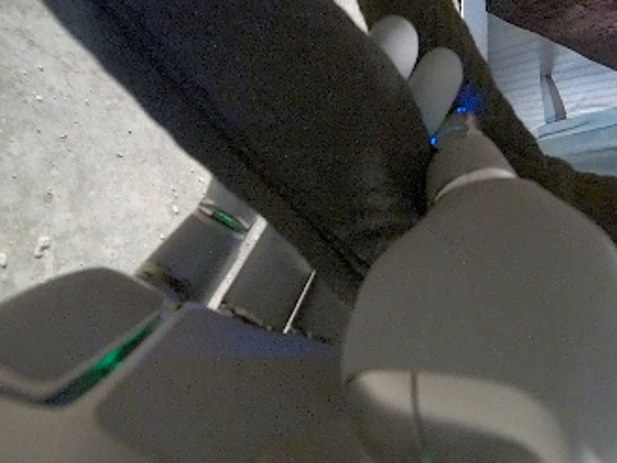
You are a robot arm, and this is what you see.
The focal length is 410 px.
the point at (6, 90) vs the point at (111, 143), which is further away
The point at (111, 143)
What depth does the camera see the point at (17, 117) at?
About 9.8 inches
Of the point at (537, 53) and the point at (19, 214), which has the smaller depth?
The point at (19, 214)
